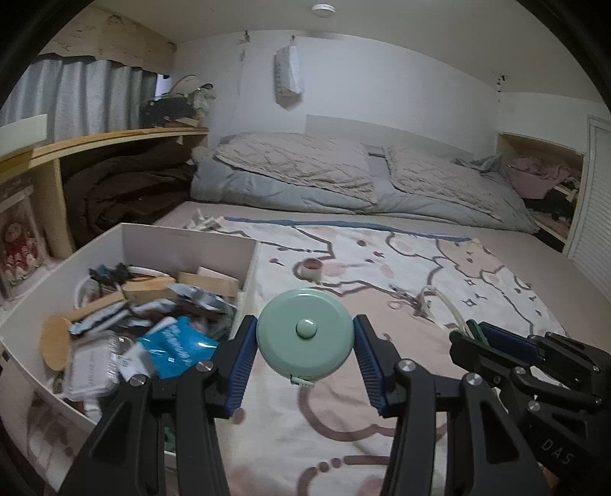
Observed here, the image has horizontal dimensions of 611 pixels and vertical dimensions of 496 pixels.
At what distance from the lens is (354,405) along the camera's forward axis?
0.742 ft

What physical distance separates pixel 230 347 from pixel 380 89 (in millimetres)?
1457

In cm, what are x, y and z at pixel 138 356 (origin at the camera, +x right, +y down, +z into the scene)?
(-15.9, 9.1, 17.3)

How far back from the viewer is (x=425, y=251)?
608mm

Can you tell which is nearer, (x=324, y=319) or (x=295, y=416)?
(x=324, y=319)

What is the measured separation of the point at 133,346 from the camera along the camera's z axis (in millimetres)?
180

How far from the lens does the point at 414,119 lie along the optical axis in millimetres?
1106

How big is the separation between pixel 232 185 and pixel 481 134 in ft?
5.405

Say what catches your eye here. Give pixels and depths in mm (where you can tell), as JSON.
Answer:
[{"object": "round mint-green tape measure", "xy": [304, 335], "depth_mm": 107}, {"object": "white storage box", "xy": [153, 239], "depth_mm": 336}, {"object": "small tape roll", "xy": [311, 268], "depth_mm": 460}, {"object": "wooden shelf", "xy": [96, 141]}, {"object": "grey duvet", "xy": [280, 191], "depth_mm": 866}]

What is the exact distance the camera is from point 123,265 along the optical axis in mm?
271

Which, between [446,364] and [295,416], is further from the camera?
[446,364]

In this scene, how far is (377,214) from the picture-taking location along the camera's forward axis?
935 mm

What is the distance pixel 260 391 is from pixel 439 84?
5.604 ft

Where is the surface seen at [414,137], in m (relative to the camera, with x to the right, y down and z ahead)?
(0.669, -0.749, 1.153)

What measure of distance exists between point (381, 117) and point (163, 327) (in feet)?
4.626

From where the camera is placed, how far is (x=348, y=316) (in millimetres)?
116

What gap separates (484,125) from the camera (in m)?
1.063
